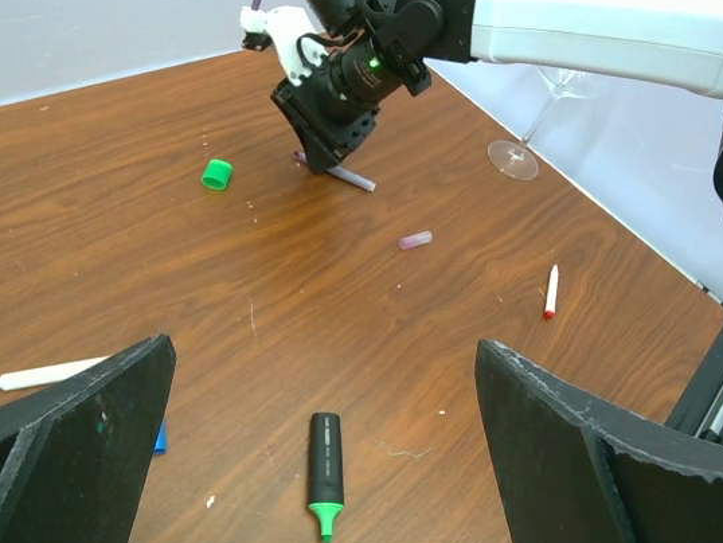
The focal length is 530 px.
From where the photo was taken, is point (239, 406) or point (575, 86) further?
point (575, 86)

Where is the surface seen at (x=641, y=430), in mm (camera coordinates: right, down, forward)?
(46, 26, 87)

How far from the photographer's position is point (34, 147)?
20.83 inches

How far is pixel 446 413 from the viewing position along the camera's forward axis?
48.3 cm

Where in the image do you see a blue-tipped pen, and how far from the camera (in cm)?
(40,374), 39.4 cm

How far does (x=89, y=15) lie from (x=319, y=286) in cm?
38.8

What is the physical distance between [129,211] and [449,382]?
1.167 feet

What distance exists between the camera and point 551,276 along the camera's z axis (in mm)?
629

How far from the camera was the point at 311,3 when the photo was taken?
44.4 centimetres

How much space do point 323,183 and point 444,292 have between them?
0.19m

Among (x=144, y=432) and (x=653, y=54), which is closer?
(x=144, y=432)

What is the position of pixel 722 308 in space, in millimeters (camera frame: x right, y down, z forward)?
(477, 49, 695)

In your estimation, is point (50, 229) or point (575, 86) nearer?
point (50, 229)

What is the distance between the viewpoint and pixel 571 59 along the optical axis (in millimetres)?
364

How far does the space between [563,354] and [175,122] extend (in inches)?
20.15

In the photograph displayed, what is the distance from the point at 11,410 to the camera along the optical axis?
91 mm

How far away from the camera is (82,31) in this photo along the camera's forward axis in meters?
0.56

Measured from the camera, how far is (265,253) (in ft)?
1.75
